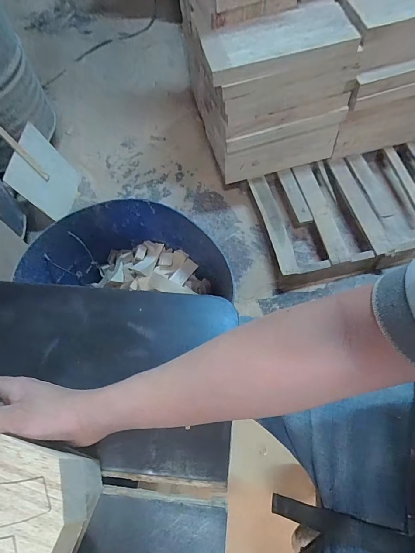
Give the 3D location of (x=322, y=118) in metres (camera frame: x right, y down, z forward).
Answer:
(0.450, -0.588, 1.395)

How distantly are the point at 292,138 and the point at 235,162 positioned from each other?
0.242m

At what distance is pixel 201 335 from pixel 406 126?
1.571 m

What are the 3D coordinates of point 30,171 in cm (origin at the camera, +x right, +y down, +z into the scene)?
(-76.8, -42.8, 153.3)

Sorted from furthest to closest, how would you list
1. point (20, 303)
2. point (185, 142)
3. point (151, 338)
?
point (185, 142)
point (20, 303)
point (151, 338)

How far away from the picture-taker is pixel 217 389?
0.247m

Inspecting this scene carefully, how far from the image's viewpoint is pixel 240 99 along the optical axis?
1.261 metres

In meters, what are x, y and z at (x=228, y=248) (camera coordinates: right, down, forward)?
(0.094, -0.105, 1.500)

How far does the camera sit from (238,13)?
4.177 ft

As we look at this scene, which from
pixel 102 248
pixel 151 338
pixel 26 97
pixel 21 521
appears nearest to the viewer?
pixel 21 521

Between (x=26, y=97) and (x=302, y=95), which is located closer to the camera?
(x=302, y=95)

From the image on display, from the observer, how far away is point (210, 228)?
1568 mm

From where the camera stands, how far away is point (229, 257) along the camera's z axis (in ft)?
4.852

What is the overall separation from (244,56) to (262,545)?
1512 mm

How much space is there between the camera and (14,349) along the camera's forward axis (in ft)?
1.331

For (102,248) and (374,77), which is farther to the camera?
(374,77)

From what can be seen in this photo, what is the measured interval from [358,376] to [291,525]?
91.2 cm

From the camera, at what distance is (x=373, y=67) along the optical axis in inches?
51.37

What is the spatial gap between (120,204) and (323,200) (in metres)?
0.929

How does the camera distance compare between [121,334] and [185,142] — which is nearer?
[121,334]

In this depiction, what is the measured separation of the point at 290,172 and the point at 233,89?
499 millimetres

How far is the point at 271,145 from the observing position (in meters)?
1.447

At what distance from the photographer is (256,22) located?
128.7 cm
